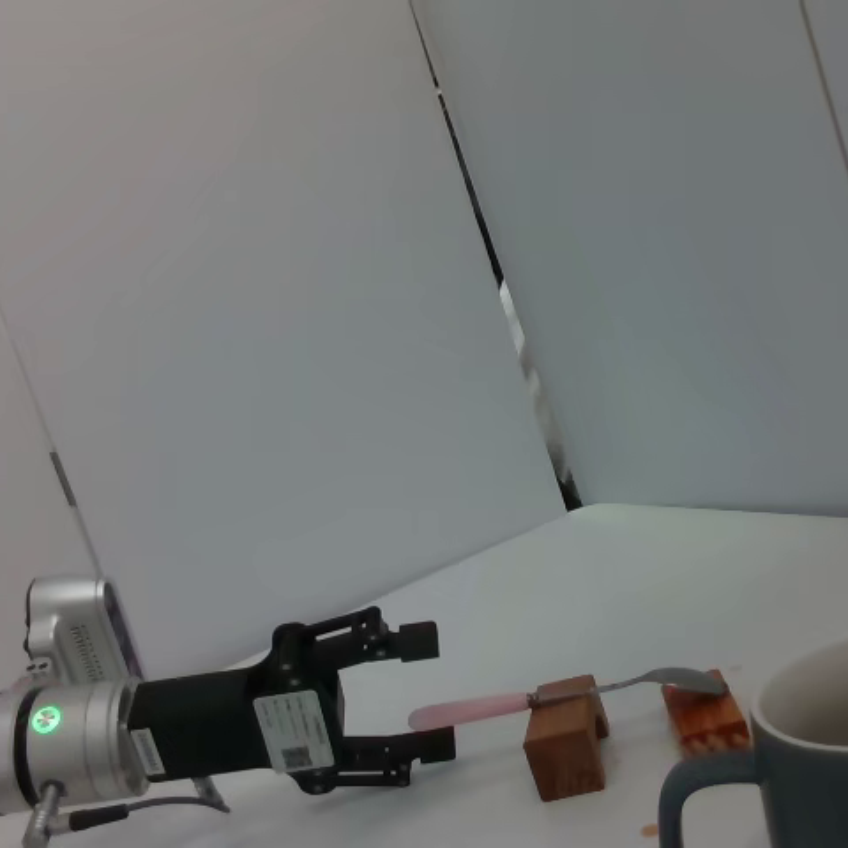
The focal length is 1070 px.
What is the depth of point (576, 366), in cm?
95.9
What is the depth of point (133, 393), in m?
0.854
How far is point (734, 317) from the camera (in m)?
0.761
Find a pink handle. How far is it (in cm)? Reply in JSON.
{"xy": [433, 716], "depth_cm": 53.3}
